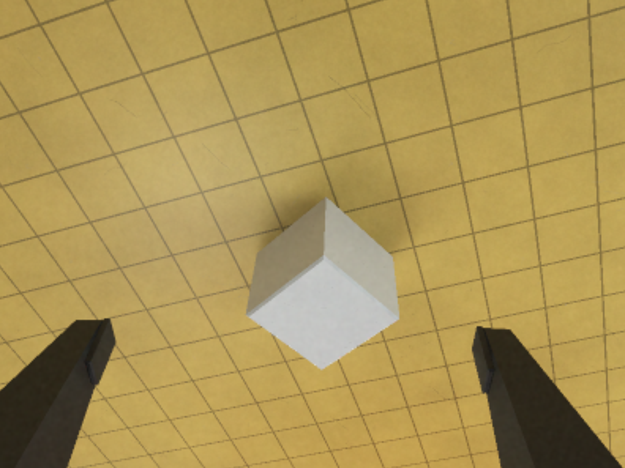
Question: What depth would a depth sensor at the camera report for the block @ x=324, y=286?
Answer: 23.9 centimetres

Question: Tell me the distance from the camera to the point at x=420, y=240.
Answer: 27.8 centimetres

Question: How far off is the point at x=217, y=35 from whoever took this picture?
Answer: 23.1 centimetres

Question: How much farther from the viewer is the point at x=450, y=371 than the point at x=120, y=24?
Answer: 9.5 centimetres

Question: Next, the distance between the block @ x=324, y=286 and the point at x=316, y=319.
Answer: 1.8 centimetres

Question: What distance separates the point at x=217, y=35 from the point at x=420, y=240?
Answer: 12.2 centimetres

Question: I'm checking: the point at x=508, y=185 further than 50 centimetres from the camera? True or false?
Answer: false

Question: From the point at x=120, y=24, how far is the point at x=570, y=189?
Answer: 18.9 centimetres

